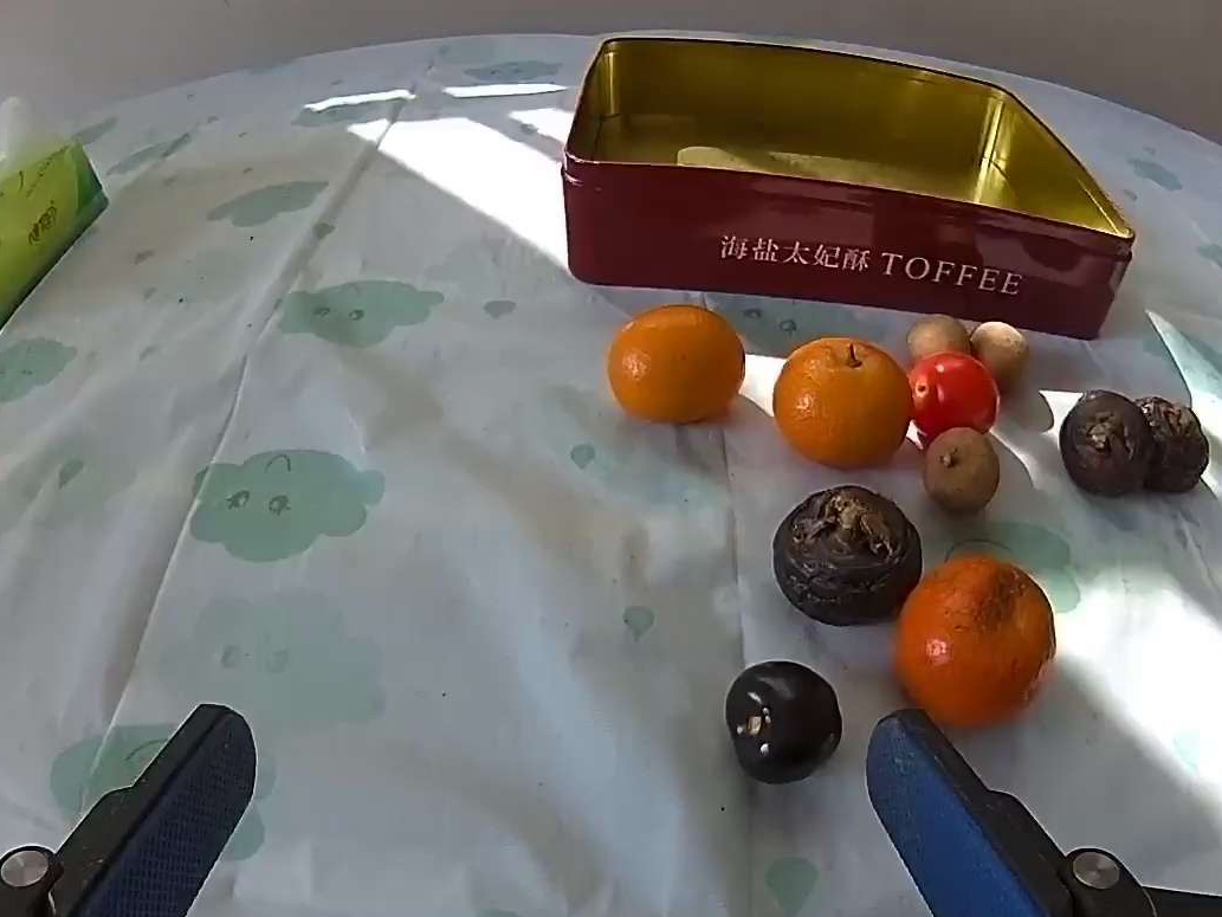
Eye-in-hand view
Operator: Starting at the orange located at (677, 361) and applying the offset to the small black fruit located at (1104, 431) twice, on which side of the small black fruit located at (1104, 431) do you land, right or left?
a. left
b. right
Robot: b. right
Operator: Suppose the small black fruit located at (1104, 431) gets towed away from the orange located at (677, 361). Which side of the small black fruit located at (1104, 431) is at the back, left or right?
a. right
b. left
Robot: b. left
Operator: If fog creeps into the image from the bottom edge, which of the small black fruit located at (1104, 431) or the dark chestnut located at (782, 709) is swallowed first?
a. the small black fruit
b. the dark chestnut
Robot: b. the dark chestnut
